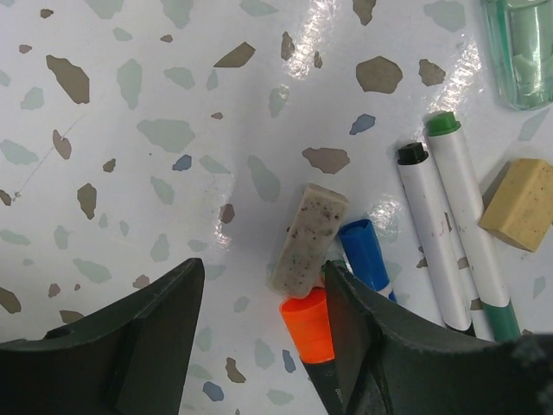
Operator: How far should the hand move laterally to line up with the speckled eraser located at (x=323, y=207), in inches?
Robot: Probably 1.0in right.
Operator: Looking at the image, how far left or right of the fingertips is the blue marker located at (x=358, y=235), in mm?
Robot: Probably 42mm right.
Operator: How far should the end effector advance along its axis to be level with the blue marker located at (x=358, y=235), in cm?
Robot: Still 1.0cm.
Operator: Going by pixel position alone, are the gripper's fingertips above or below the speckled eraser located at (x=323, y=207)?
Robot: The gripper's fingertips appear below the speckled eraser located at (x=323, y=207) in the image.
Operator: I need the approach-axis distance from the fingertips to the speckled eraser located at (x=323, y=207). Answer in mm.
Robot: 19mm or so.
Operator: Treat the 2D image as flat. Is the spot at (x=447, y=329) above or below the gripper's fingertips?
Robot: The spot at (x=447, y=329) appears below the gripper's fingertips in the 2D image.
